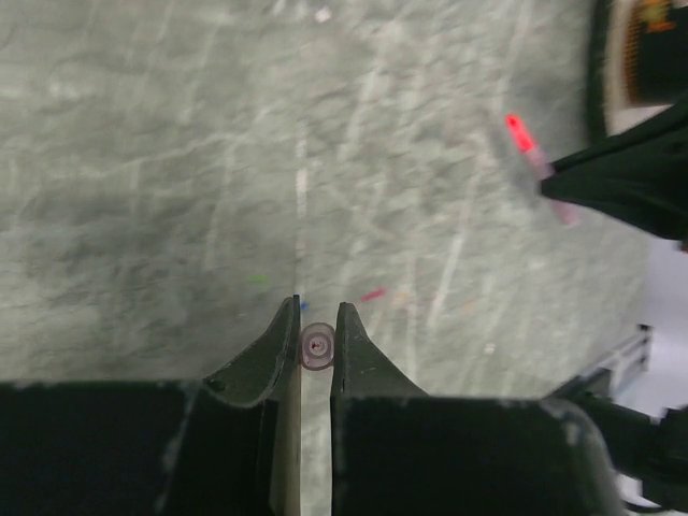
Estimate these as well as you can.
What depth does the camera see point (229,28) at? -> about 150mm
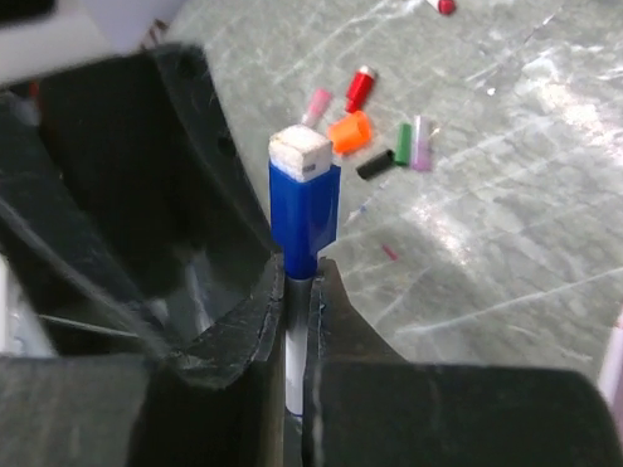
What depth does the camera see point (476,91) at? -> about 335mm
